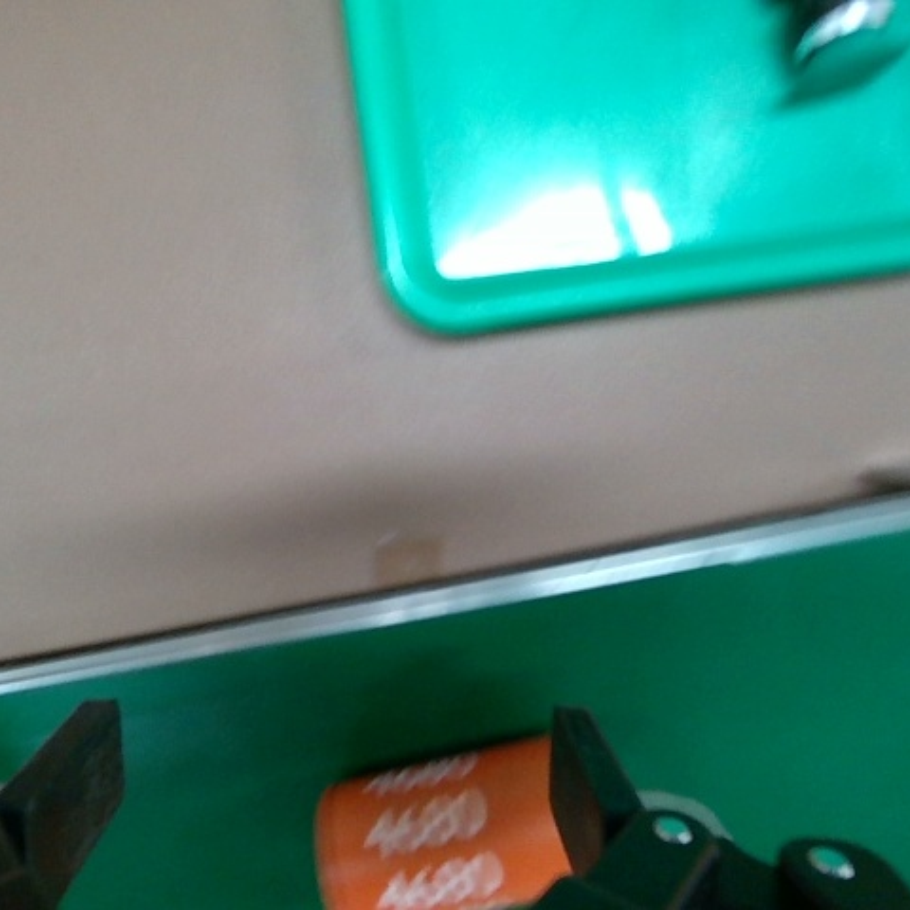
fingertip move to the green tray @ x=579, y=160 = right: 3.4 inches / up: 6.4 inches / forward: 5.7 inches
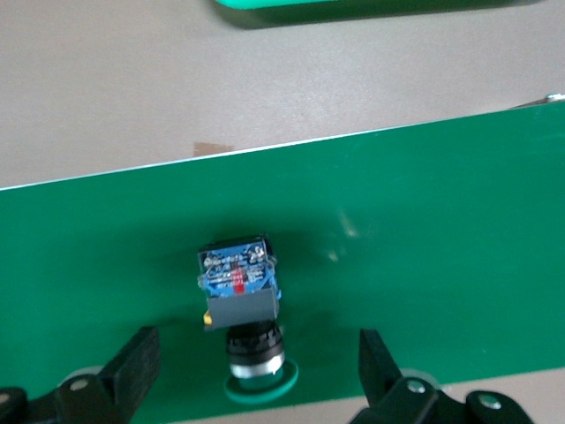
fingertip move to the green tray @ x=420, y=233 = right: 3.3 inches / up: 1.8 inches / forward: 1.0 inches
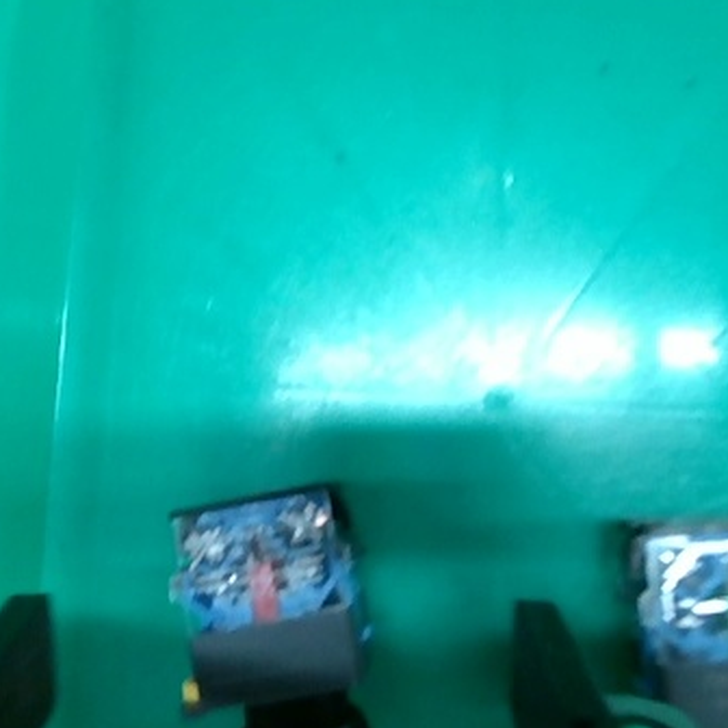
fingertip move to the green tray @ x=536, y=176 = right: 2.2 inches / up: 3.5 inches / forward: 1.7 inches
